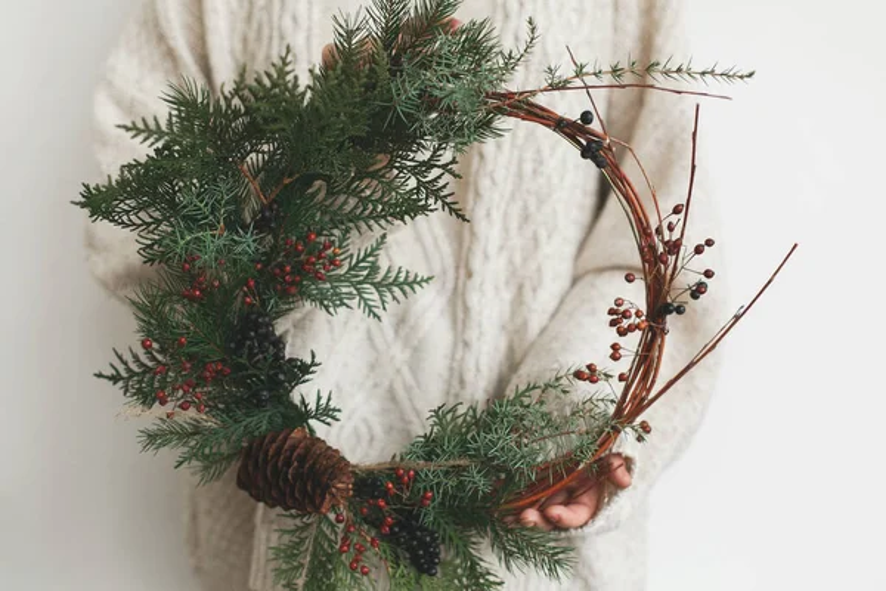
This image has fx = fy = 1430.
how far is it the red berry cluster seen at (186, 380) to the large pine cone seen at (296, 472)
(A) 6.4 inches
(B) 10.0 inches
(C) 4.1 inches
C
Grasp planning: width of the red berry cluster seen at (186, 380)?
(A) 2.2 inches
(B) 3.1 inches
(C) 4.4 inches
A
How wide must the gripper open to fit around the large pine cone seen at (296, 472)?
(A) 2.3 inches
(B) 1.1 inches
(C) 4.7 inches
A
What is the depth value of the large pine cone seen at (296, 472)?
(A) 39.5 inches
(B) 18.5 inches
A
